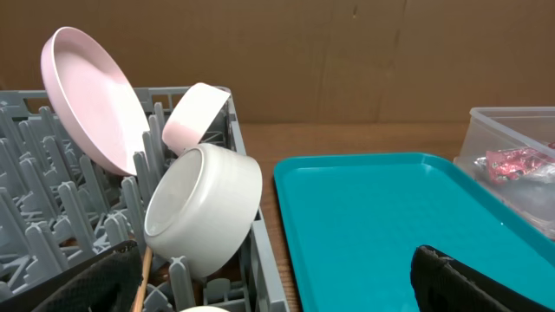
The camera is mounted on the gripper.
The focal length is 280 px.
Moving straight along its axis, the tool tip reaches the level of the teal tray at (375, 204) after 24.7 centimetres.
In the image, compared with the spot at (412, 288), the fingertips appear higher.
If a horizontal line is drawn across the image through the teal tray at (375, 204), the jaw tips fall below it.
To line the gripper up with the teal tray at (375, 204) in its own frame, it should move 13.2 centimetres right and 15.7 centimetres down.
